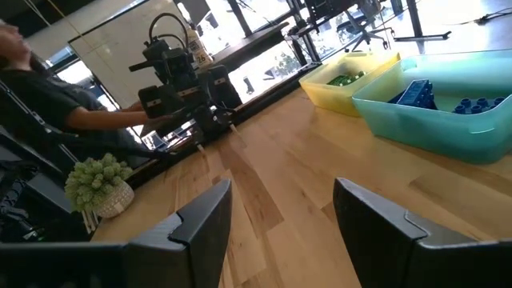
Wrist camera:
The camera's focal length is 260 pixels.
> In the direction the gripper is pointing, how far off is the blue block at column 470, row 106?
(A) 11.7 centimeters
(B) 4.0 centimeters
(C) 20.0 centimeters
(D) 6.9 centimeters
(C)
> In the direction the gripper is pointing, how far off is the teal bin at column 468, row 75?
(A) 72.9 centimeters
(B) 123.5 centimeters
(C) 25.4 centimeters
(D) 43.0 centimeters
(C)
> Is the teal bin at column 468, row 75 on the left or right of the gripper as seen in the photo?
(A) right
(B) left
(A)
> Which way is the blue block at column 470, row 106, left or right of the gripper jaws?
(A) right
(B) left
(A)
